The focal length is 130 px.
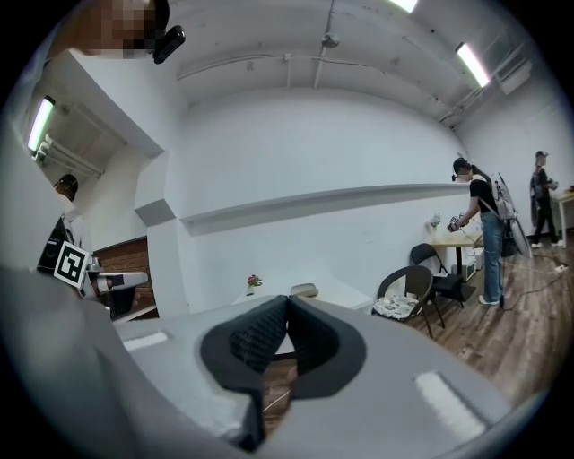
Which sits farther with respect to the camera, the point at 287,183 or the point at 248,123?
the point at 248,123

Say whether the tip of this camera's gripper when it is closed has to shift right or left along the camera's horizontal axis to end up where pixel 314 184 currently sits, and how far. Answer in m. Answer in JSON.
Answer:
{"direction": "right", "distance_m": 0.229}

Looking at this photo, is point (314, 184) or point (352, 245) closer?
point (314, 184)

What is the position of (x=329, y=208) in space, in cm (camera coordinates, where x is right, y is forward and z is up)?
(39.5, 125.3, 19.2)

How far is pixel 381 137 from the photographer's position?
125.4cm

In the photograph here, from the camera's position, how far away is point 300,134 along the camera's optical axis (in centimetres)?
118.5

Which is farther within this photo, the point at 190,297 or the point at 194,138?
the point at 194,138

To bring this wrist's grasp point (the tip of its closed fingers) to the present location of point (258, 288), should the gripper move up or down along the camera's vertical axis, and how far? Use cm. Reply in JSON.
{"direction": "down", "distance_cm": 44.3}

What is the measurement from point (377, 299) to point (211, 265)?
5.442 feet

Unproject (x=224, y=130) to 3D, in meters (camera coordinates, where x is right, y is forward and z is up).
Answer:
(-0.665, 1.161, 1.030)

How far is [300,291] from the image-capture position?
78.3 cm

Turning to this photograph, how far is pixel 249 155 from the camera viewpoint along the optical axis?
44.14 inches

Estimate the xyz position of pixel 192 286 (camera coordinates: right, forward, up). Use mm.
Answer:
(-850, 1002, -515)

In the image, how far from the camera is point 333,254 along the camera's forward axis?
1194 millimetres

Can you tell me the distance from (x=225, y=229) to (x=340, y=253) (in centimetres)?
108.2

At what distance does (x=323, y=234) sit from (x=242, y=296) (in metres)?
0.881

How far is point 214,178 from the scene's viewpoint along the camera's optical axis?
1074 millimetres

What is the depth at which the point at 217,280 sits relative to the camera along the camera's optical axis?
1.109m

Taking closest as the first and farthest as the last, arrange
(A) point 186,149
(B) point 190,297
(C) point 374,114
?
1. (B) point 190,297
2. (A) point 186,149
3. (C) point 374,114

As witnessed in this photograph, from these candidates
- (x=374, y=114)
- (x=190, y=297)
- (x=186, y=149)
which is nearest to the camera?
(x=190, y=297)

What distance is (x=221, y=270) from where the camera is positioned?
1.124m

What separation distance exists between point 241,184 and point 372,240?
134.5cm

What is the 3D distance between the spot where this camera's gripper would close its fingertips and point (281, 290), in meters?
1.049

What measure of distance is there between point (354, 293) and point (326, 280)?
1.285ft

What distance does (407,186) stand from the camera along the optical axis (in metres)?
1.264

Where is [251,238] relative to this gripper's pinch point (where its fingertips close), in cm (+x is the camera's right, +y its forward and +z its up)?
(-31.8, 107.0, -4.0)

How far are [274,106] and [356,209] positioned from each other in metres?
1.477
